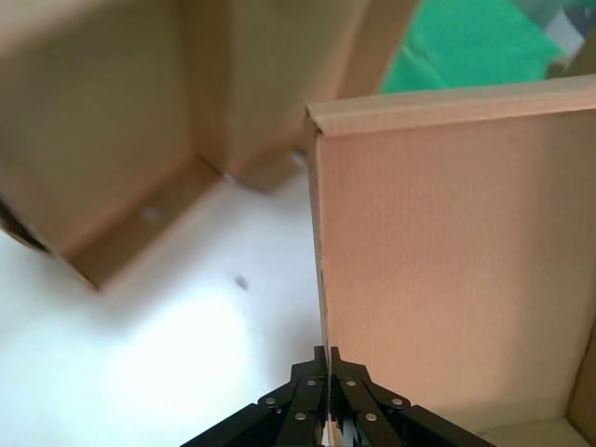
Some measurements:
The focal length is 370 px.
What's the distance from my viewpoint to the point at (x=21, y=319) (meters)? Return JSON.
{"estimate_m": 0.292}
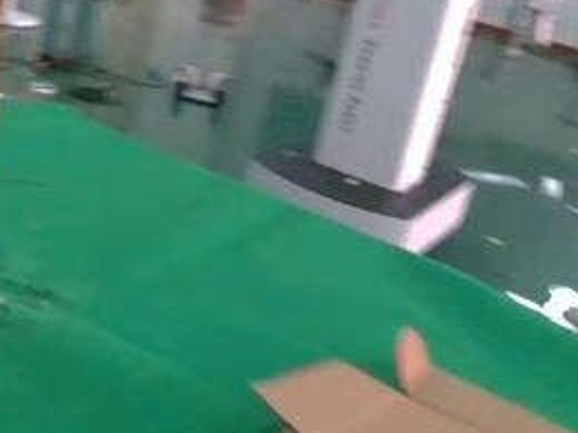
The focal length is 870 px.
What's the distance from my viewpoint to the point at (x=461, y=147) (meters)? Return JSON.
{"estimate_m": 4.239}
